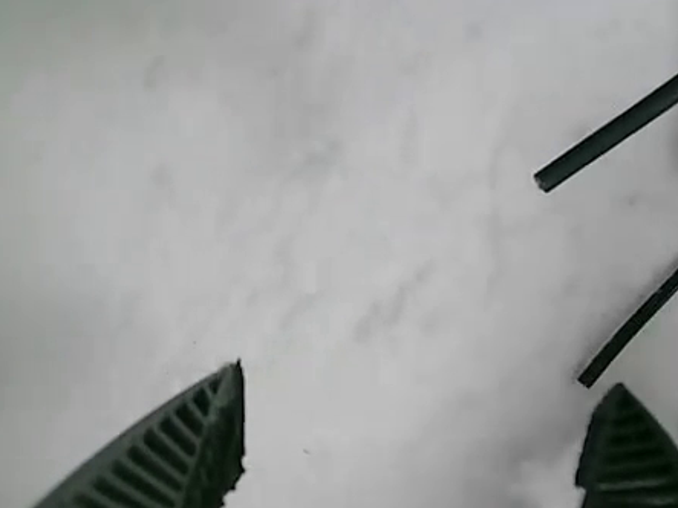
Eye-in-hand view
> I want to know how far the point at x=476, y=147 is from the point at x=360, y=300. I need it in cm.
Around 6.4 cm
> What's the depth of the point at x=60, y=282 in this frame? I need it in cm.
Around 22.3 cm
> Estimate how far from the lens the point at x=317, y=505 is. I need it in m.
Around 0.241 m
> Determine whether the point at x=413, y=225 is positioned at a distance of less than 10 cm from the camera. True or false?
False
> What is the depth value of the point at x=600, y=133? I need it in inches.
Around 6.3 in
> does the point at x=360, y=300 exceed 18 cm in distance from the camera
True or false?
True
